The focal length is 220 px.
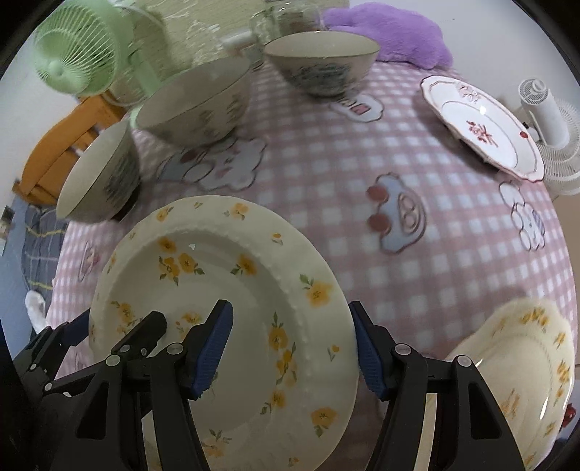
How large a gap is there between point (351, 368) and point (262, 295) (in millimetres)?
61

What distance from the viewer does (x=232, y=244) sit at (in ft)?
0.41

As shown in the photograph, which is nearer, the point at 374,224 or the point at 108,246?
the point at 374,224

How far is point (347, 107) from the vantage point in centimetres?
20.0

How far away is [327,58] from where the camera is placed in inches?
5.38

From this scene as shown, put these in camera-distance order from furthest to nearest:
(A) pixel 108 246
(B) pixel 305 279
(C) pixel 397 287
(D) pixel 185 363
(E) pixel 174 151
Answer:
(E) pixel 174 151, (A) pixel 108 246, (C) pixel 397 287, (B) pixel 305 279, (D) pixel 185 363

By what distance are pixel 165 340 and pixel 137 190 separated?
172mm

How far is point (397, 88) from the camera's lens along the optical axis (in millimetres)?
207

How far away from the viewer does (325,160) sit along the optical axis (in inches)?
6.94

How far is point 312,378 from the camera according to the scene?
8.6cm

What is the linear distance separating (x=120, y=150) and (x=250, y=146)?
12.5cm

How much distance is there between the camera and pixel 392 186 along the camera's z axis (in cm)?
15.7

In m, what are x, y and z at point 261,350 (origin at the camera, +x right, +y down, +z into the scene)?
(-0.015, 0.058, 0.117)

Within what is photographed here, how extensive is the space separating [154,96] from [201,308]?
0.23 meters

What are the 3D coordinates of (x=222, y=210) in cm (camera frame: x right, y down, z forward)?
(-4.0, -2.3, 13.1)

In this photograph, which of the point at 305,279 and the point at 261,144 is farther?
the point at 261,144

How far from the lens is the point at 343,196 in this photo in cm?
16.1
